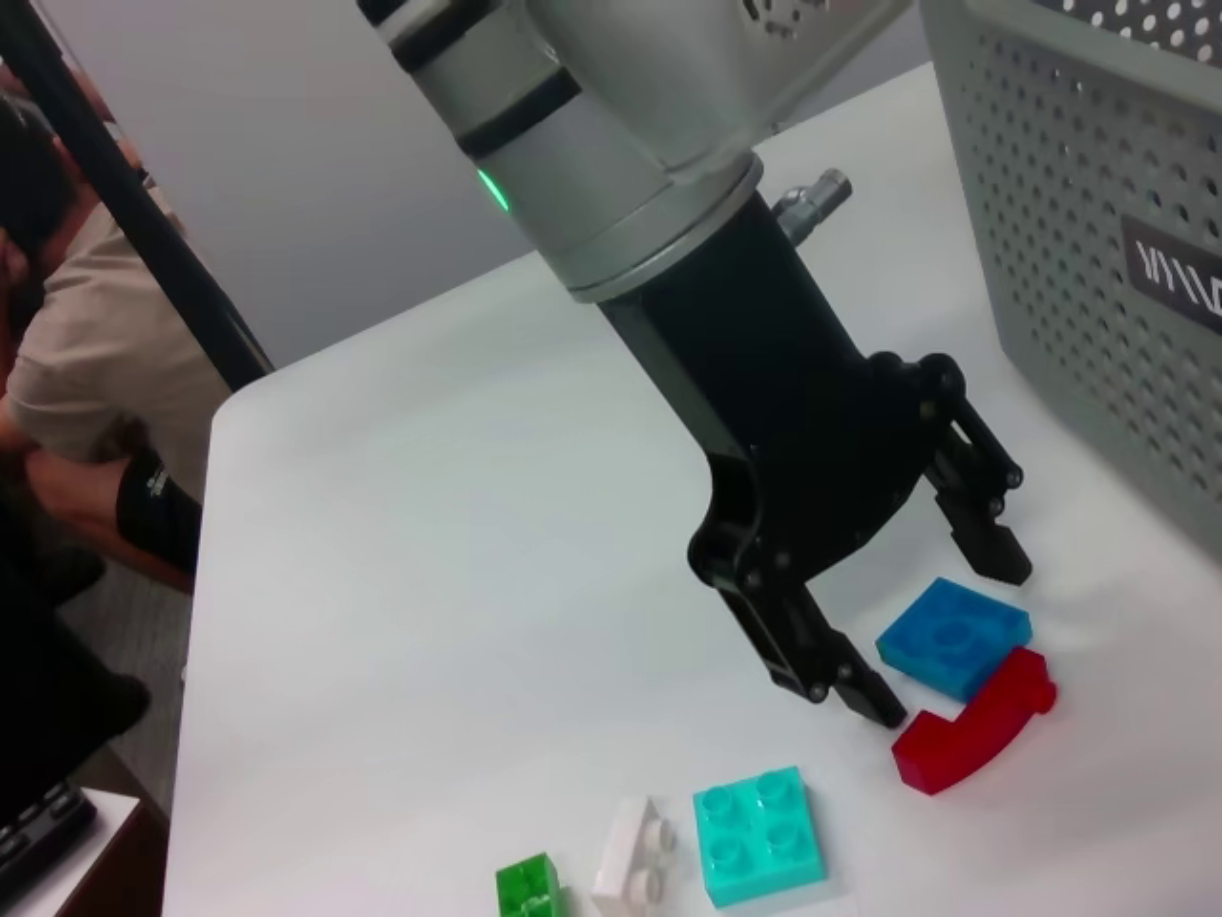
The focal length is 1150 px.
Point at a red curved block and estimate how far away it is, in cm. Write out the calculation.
Position in the image: (978, 721)
Edges: (900, 773), (1049, 676)
Apparent span = √((1049 - 900)² + (773 - 676)²) = 178 px
Physical span ≈ 5.0 cm
Distance from the camera = focal length · physical span / apparent span = 1150 · 5.0 / 178 = 32.3 cm
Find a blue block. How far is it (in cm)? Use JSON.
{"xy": [951, 635], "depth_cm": 34.5}
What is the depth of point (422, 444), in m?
0.571
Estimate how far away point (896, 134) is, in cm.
64.5
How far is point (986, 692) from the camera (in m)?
0.323
